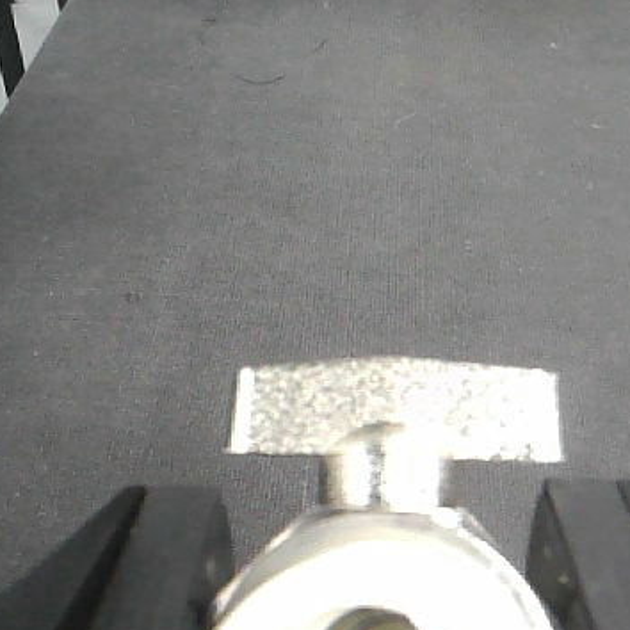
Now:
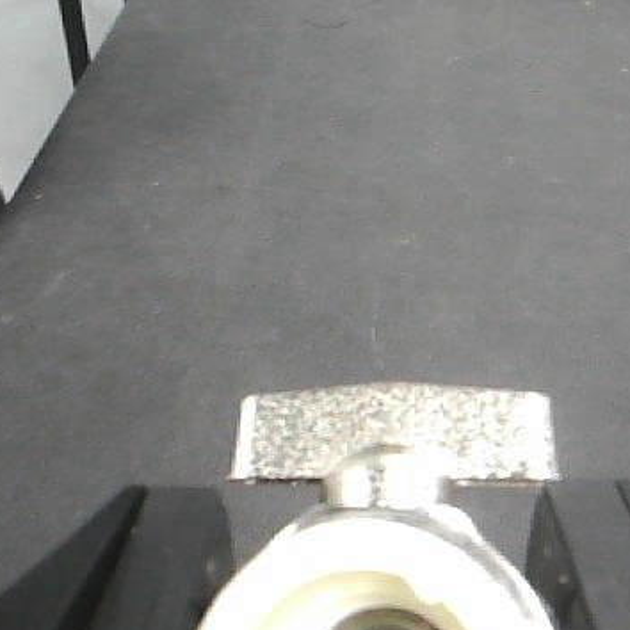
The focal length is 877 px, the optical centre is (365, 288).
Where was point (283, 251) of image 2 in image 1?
[201, 379]
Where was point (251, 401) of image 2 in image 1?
moved
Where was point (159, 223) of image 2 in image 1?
[54, 347]
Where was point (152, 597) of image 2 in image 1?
on the gripper
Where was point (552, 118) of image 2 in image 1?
[515, 189]
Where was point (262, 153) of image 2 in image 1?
[182, 248]
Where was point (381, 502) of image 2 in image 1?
moved
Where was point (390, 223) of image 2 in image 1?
[329, 334]
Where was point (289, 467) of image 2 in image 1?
moved
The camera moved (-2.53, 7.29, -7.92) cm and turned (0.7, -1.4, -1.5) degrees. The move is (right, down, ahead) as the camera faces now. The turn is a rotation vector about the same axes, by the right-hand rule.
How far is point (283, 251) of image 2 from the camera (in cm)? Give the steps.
Same point in image 1: (201, 379)
Lens distortion: small
Without the rotation = (201, 379) rotated by (-0.7, 1.4, 1.5) degrees = (220, 385)
Shift in y = 385 - 251 = 134 px
Pixels from centre = 385 - 288 = 97 px
Depth = (focal length · move down - pixels from centre · move ahead) / shift = (877 · 7.29 - 97 · (-7.92)) / 134 = (6393.33 - (-768.24)) / 134 = 7161.57 / 134 = 53.4 cm
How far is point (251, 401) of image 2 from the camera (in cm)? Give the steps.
Same point in image 1: it moved, so can't triangulate
Depth ≈ 14.3 cm
